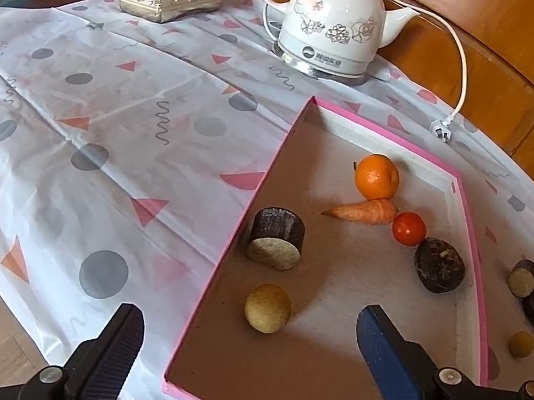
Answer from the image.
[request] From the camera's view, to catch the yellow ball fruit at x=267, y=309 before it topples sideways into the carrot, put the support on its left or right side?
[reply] right
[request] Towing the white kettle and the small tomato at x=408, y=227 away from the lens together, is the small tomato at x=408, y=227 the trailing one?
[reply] yes
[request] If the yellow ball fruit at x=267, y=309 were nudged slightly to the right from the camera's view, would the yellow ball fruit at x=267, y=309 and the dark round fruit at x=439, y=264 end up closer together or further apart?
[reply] closer together
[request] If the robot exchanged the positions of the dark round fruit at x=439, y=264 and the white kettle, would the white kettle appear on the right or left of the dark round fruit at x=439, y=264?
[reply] right
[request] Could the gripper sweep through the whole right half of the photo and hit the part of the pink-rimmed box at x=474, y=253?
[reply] yes
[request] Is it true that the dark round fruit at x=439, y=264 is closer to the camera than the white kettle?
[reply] yes
